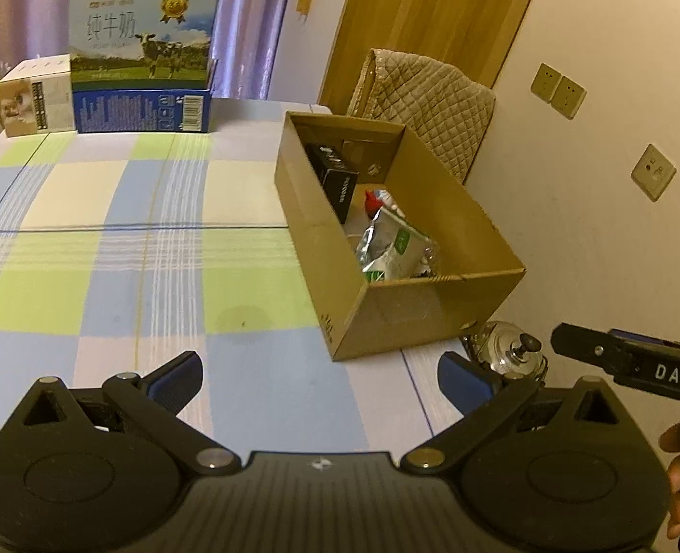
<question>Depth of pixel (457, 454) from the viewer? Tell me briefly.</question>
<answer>Around 6.3 cm.</answer>
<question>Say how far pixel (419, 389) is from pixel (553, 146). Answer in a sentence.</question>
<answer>The distance is about 73.0 cm.</answer>
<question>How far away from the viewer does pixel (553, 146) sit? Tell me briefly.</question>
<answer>Roughly 75.1 cm from the viewpoint.</answer>
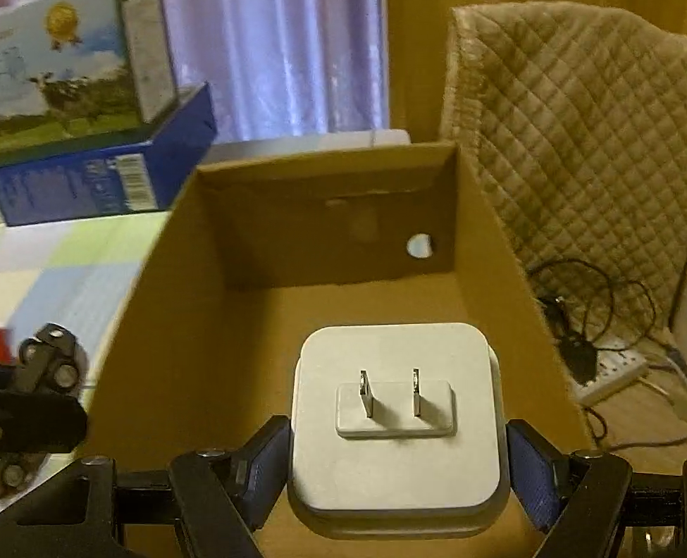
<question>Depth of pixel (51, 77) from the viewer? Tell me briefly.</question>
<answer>Around 52.1 cm.</answer>
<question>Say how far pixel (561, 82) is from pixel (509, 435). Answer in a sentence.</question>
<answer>The distance is about 64.0 cm.</answer>
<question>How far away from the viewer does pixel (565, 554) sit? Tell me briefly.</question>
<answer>Roughly 5.9 cm from the viewpoint.</answer>
